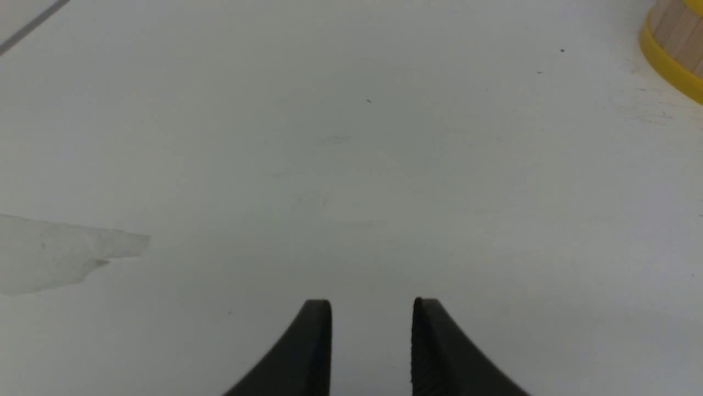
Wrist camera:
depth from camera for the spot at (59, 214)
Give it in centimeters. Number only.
25.0
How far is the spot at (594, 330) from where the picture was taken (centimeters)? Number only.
22.4
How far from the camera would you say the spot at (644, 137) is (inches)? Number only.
12.8
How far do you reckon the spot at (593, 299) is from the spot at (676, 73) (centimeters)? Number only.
23.5
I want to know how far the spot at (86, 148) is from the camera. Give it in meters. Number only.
0.281
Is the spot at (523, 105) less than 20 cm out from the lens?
No
